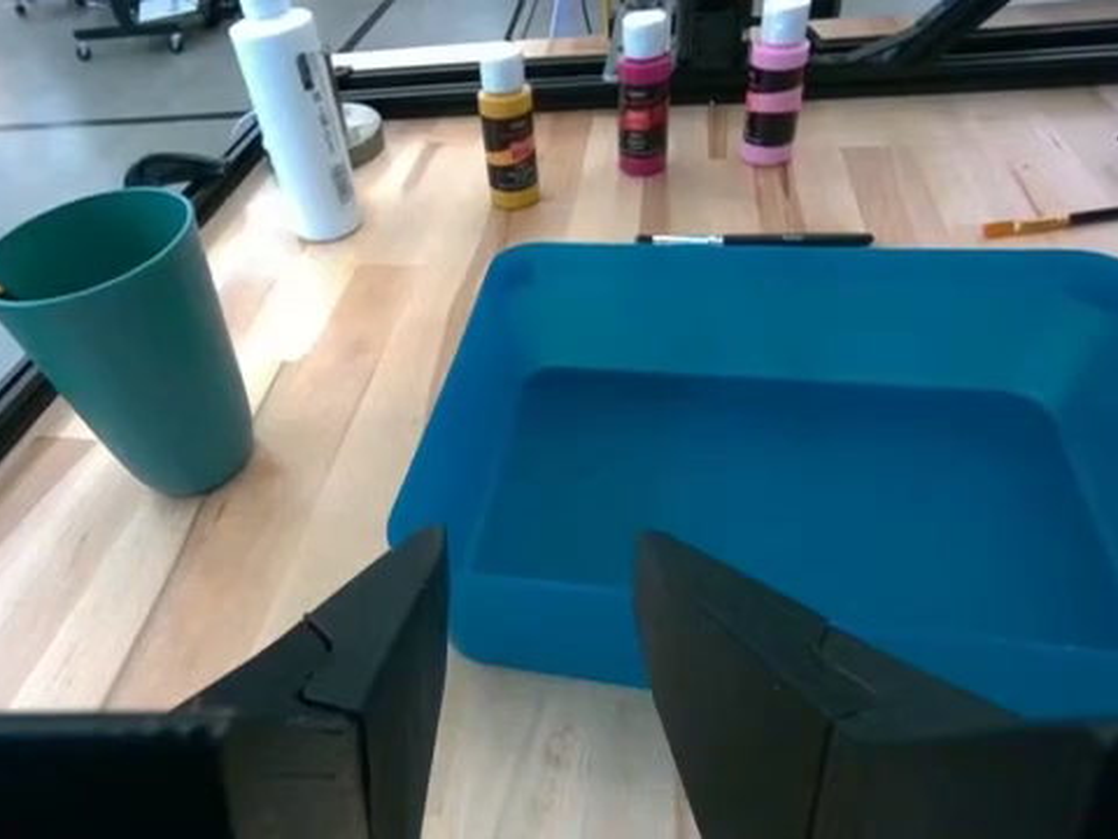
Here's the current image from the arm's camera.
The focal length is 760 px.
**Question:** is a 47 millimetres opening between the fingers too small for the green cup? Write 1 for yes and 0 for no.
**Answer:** 1

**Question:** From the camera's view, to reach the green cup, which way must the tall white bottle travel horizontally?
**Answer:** left

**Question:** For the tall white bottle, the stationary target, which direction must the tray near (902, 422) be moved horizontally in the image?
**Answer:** left

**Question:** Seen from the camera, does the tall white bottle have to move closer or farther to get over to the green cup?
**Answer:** closer

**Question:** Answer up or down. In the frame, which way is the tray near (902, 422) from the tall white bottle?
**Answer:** down

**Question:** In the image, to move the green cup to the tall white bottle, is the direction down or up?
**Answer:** up

